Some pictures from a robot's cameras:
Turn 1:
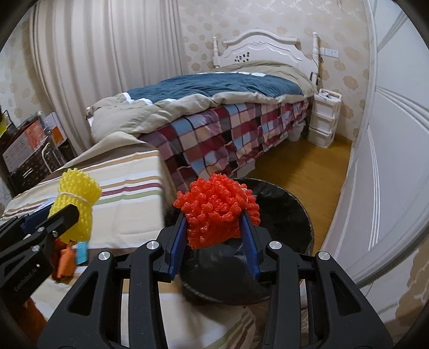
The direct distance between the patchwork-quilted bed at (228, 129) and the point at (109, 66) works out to 69.4 inches.
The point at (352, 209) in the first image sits 18.6 inches from the camera.
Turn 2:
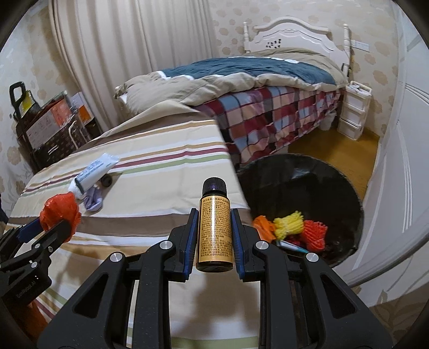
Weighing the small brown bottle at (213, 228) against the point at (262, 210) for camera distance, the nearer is the small brown bottle at (213, 228).
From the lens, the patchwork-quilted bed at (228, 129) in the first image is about 28.2 inches away.
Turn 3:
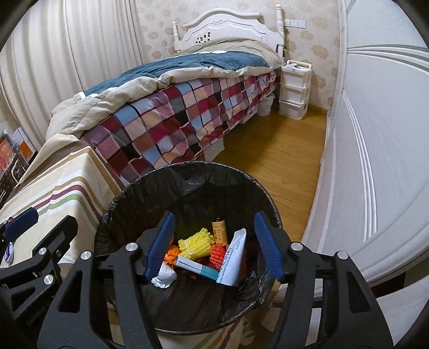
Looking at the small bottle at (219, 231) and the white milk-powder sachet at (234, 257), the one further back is the small bottle.
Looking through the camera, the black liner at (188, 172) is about 11.6 inches away.
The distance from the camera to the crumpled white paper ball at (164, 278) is 8.5 inches.
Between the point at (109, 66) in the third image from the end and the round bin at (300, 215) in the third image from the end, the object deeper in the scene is the point at (109, 66) in the third image from the end.
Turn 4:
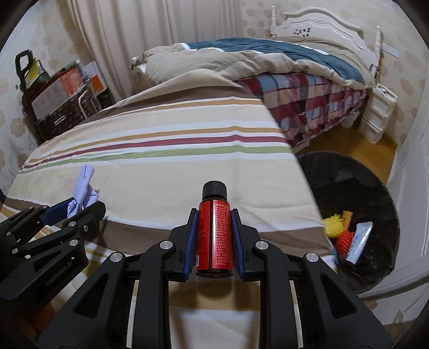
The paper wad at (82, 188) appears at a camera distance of 5.2 inches.
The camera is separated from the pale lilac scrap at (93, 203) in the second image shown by 7.9 inches.
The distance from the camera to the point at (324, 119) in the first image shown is 52.1 inches.
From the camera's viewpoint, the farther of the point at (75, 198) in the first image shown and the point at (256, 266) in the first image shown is the point at (75, 198) in the first image shown.
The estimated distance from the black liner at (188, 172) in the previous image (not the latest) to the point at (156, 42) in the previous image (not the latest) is 105.1 inches.
